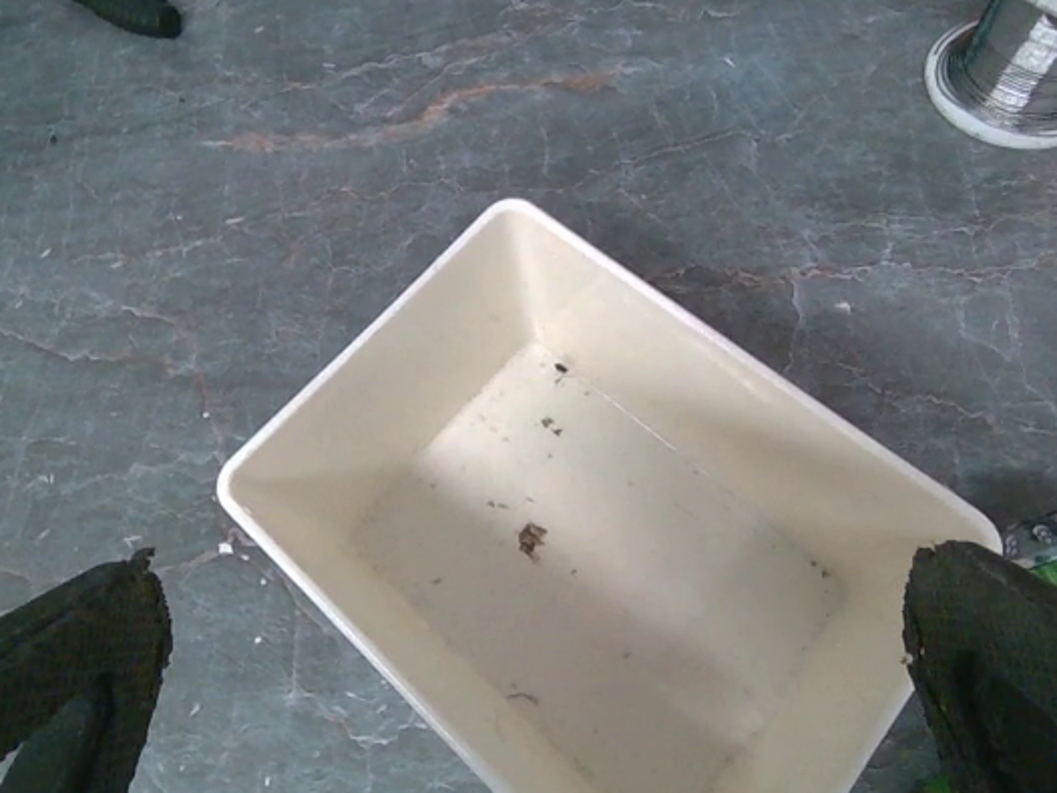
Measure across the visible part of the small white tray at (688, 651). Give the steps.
True size ≈ 10.6 cm
Opposite edges: (456, 747), (733, 343)
Apparent size = sqrt((733 - 456)^2 + (747 - 343)^2) = 490 px
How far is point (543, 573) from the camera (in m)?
0.234
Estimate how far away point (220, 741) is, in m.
0.224
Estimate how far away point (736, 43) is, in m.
0.318
